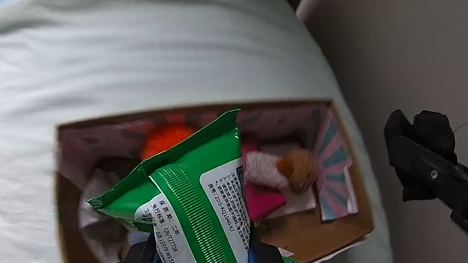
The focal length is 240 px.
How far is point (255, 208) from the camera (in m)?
0.251
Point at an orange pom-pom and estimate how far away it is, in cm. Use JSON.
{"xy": [166, 136], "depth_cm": 22.1}
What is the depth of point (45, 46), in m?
0.323
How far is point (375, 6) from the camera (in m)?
0.365
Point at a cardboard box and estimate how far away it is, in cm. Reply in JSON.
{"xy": [311, 237], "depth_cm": 25.9}
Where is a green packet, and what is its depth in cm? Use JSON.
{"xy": [184, 195], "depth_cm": 8.9}
